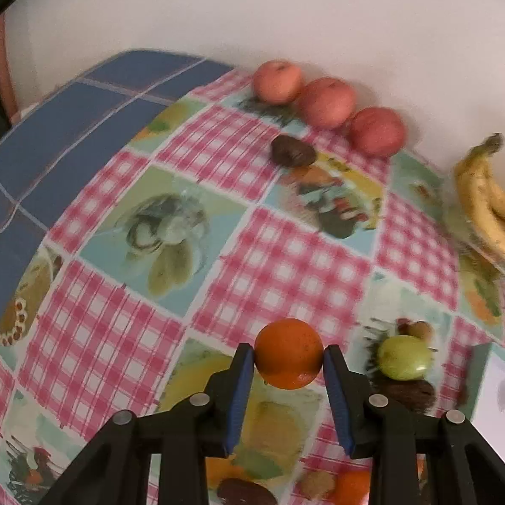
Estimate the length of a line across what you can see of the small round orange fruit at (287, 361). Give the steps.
True span ≈ 3.5 cm
Endpoints: (286, 389), (290, 318)
Span in the image = √((290 - 286)² + (389 - 318)²) = 71 px
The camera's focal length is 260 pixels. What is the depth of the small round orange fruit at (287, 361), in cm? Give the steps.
Distance from the camera = focal length × true span / span in the image = 260 × 3.5 / 71 = 12.8 cm
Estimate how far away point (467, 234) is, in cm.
25.9
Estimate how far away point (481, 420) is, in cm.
21.7
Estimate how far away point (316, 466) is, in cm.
16.8
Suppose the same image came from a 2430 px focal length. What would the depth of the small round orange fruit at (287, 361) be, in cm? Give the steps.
Distance from the camera = focal length × true span / span in the image = 2430 × 3.5 / 71 = 119.8 cm
